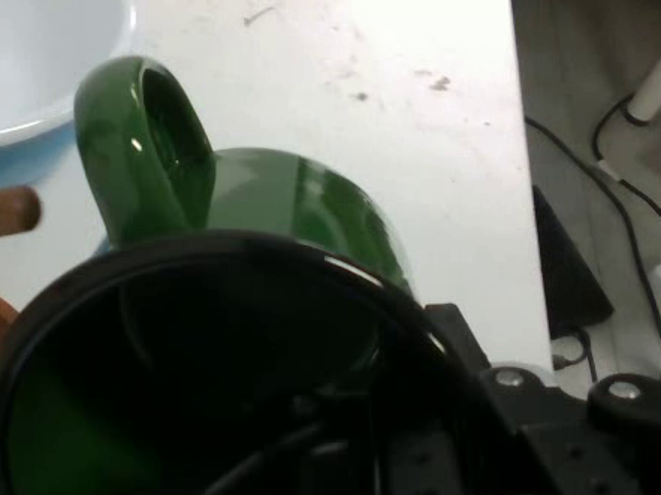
Say the depth of the spot at pixel (350, 165). 428 mm
What distance is there between the spot at pixel (350, 165) and the spot at pixel (625, 234)? 882 mm
Please tell me whether the spot at pixel (341, 118) or the spot at pixel (606, 184) is farther from the camera. the spot at pixel (606, 184)
Is the spot at pixel (625, 234) nearer the camera than the spot at pixel (621, 409) is? (yes/no) no
Find the depth of the spot at pixel (576, 248). 1140 mm
